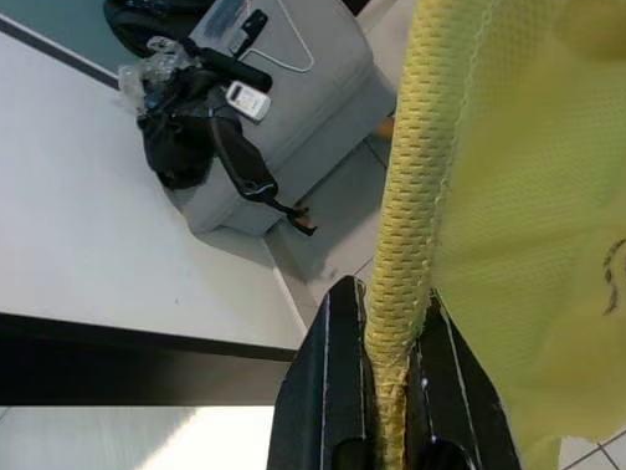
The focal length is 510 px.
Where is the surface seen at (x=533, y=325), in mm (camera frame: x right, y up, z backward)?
(60, -25, -135)

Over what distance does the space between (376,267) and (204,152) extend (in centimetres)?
96.3

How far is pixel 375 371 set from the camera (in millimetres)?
77

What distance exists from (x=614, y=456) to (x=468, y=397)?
0.918 m

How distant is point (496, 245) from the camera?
0.399 feet

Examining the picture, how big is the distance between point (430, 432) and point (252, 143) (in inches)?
36.39

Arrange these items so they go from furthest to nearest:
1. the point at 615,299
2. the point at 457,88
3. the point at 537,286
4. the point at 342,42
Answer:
1. the point at 342,42
2. the point at 615,299
3. the point at 537,286
4. the point at 457,88

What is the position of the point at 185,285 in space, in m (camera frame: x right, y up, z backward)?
(-0.232, -0.091, -0.933)

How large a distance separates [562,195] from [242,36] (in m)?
1.002

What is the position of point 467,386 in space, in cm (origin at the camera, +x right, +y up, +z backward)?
(2.2, -2.1, -7.1)

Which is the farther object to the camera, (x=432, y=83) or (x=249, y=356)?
(x=249, y=356)

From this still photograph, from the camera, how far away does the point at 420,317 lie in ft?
0.245

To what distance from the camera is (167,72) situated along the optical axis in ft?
3.174

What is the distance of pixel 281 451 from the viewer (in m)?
0.068

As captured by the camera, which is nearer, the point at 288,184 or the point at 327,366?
the point at 327,366

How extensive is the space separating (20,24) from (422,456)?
135.6 cm

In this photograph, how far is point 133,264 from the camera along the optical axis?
0.885 m

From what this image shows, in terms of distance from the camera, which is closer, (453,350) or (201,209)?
(453,350)

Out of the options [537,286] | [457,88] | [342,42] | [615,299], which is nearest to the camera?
[457,88]

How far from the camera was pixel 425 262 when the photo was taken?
71 millimetres

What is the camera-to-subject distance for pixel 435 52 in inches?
2.50

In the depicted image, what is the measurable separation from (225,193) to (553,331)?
2.976ft

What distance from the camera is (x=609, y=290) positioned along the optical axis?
0.556ft
